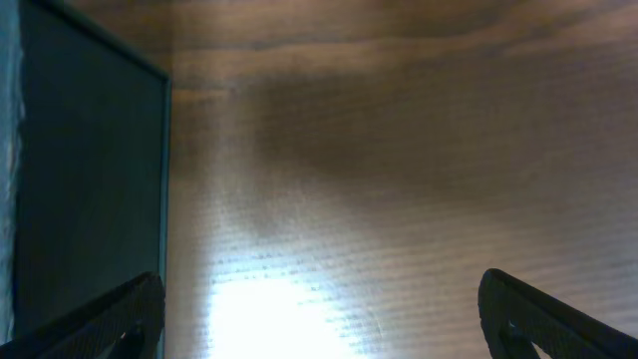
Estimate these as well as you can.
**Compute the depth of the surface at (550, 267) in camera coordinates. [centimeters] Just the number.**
16.3

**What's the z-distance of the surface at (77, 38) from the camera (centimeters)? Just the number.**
10.3

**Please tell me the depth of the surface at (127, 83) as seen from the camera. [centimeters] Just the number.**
12.9

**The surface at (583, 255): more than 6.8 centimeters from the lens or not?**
Yes

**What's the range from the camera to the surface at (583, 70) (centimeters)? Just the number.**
16.3

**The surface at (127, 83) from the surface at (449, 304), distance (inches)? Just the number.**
7.1

